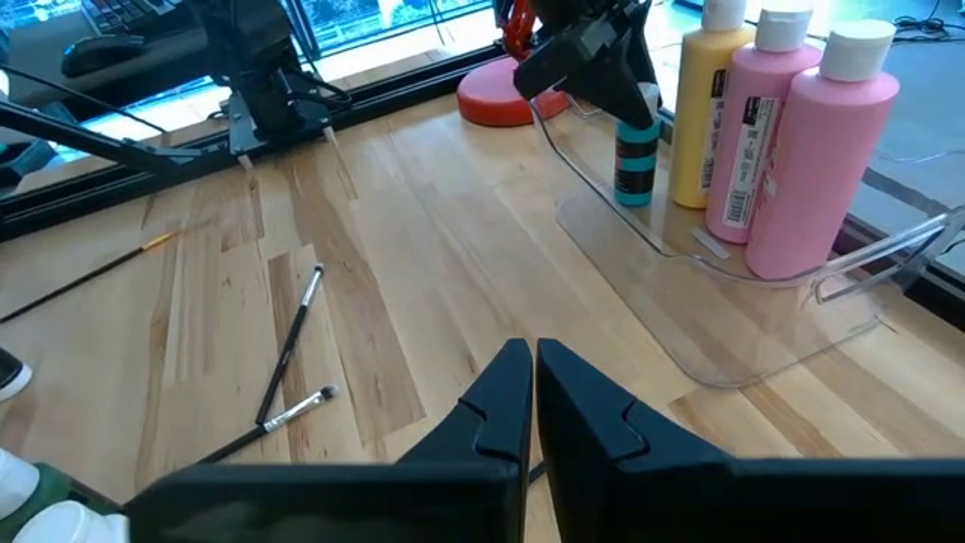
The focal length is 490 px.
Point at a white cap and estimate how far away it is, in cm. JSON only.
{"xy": [860, 39], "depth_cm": 23.6}
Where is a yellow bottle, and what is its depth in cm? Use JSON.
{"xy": [712, 44], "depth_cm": 32.3}
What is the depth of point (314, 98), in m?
0.625
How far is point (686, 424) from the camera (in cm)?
28.3
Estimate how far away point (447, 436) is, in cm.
6.3
